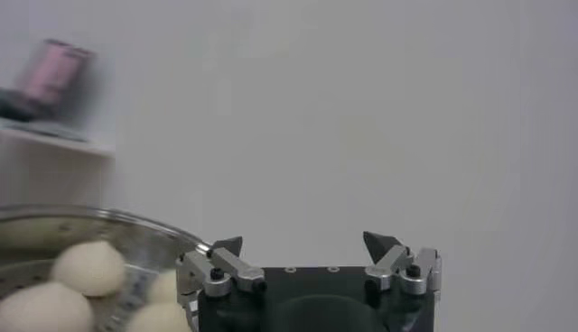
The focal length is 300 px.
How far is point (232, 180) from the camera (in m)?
0.68
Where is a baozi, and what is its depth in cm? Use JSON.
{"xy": [88, 265], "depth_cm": 34.5}
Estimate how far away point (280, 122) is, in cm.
65.7
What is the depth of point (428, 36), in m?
0.56
